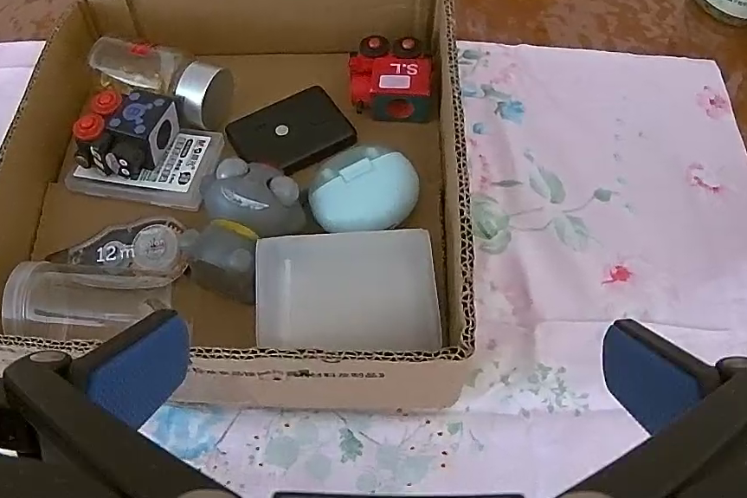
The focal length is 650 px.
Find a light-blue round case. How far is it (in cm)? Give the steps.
Location: (364, 192)
Edge pixels: (309, 192), (418, 184)
Span in pixels = sqrt((418 - 309)**2 + (192 - 184)**2) = 109 px
Real span ~ 5.8 cm
Distance = focal length * real span / span in pixels = 650 * 5.8 / 109 = 34.6 cm
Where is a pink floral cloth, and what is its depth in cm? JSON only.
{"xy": [620, 184], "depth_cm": 39.2}
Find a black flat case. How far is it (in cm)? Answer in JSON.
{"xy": [291, 127], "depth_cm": 38.2}
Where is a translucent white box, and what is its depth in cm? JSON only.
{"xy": [347, 287], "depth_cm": 28.7}
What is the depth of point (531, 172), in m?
0.40
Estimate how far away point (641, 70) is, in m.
0.45
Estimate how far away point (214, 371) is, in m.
0.25
